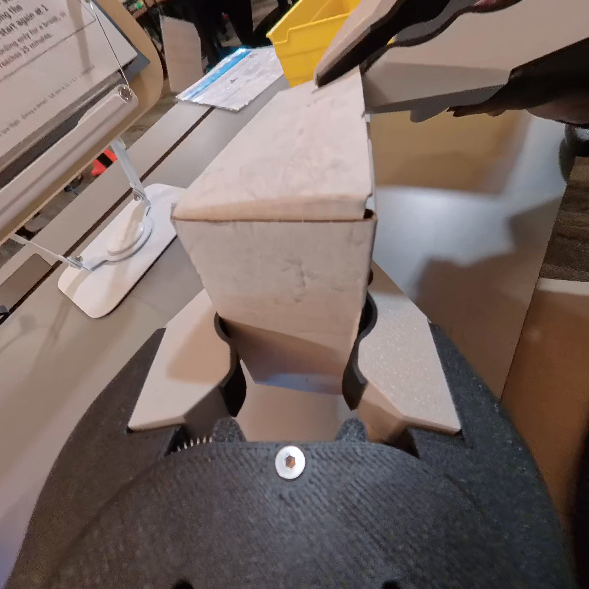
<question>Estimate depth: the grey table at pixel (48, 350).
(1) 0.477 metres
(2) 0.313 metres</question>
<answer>2</answer>
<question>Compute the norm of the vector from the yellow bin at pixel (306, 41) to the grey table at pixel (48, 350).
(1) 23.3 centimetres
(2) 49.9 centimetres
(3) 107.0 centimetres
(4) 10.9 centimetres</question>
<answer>2</answer>
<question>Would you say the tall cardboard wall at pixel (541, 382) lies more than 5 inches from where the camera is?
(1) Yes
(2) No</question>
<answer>1</answer>
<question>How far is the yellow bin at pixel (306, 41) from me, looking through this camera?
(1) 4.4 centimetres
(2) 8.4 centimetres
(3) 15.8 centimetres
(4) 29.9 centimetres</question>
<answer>4</answer>
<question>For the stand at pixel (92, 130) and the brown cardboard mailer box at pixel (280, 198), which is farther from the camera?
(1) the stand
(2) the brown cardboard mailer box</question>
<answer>1</answer>
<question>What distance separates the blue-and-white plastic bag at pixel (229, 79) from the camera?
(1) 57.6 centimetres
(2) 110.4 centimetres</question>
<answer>1</answer>
